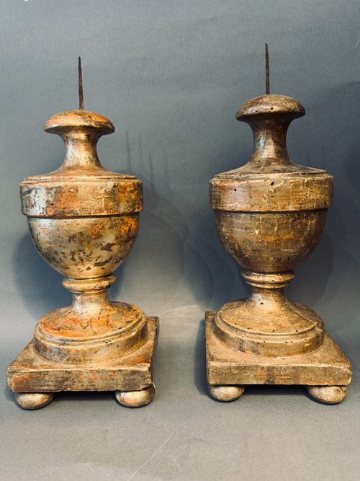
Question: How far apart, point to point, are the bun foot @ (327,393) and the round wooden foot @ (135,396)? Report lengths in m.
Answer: Just about 0.195m.

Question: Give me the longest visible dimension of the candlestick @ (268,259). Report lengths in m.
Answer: About 0.343m.

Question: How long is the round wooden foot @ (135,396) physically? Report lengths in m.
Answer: 0.038m or so.

